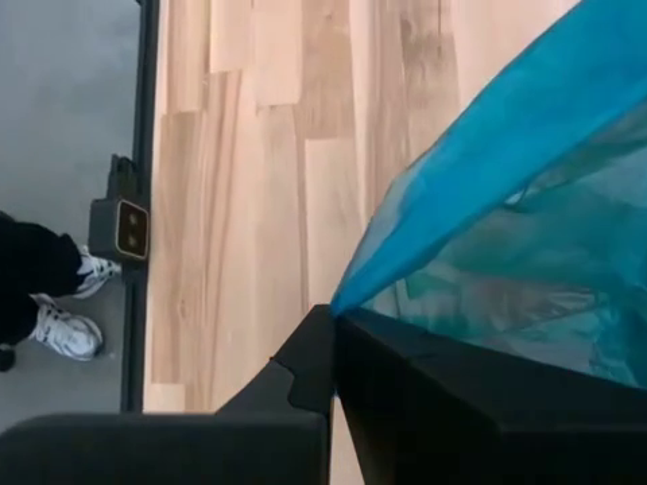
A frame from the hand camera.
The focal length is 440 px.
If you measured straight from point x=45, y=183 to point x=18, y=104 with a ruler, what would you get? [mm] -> Roughly 301 mm in a straight line.
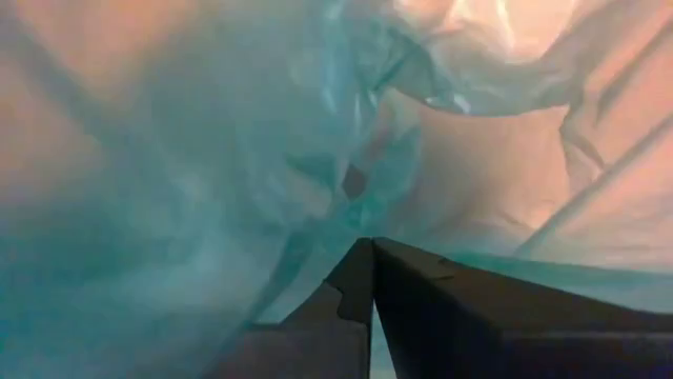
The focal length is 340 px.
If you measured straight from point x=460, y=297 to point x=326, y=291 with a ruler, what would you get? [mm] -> Roughly 26 mm in a straight line.
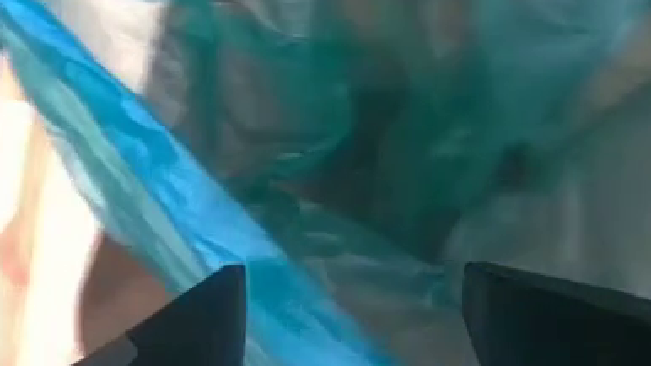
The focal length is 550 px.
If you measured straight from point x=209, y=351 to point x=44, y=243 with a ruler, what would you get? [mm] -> Roughly 394 mm in a straight line.
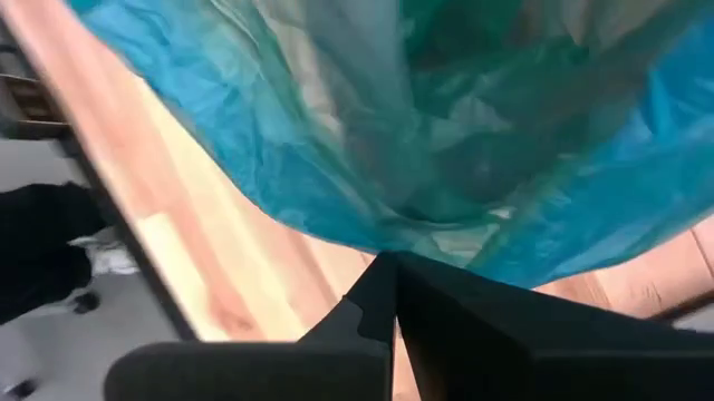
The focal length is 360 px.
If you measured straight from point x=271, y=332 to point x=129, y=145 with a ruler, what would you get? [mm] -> Roughly 223 mm in a straight line.
